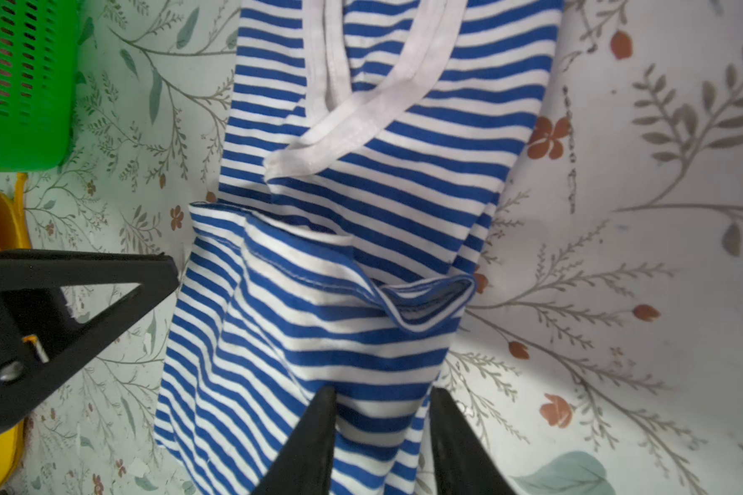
The floral table cover at pixel [616, 375] is fixed in place; which horizontal direction should the striped cloth at pixel [387, 98] be shifted to reach it?
=> Right
As seen in this image, should the gripper go up or down to move away from the striped cloth at pixel [387, 98]?
=> Down
Is the gripper's fingertip position past the striped cloth at pixel [387, 98] after moving 5.8 cm forward? True or false?
=> False
